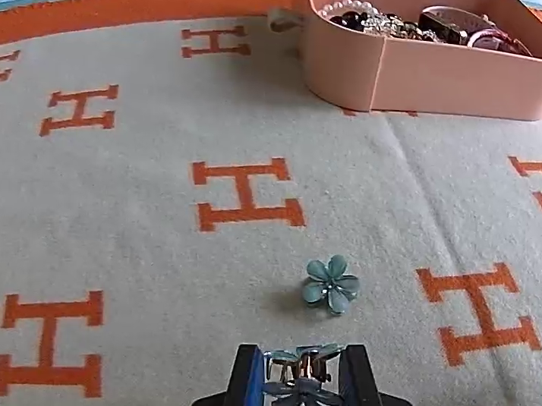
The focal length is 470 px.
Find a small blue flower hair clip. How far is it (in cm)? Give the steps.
Pixel: (327, 284)
Endpoints: (328, 307), (337, 254)
Span in pixels = √((337 − 328)² + (307 − 254)²) = 54 px
True span ≈ 2.0 cm
Depth = focal length × true span / span in pixels = 470 × 2.0 / 54 = 17.4 cm
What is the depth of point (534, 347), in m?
0.172
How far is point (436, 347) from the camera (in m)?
0.172
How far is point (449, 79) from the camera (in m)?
0.246
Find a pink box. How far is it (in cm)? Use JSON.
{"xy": [361, 72], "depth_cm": 23.9}
